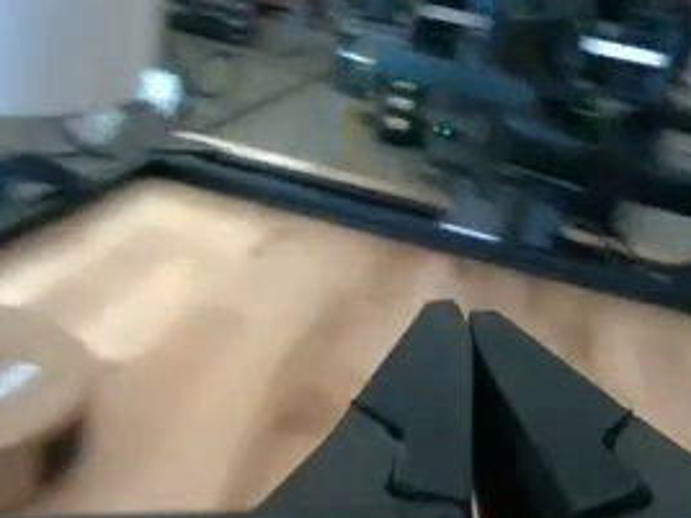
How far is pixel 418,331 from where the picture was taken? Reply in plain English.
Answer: I'd say 9.8 centimetres.
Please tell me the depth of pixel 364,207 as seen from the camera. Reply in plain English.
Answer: Estimated at 58.8 centimetres.
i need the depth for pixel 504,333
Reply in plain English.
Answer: Roughly 9.7 centimetres from the viewpoint.
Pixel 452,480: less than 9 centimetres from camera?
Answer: yes
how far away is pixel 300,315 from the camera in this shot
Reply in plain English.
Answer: It's roughly 44.9 centimetres from the lens.
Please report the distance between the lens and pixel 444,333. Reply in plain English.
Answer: Its depth is about 9.7 centimetres.
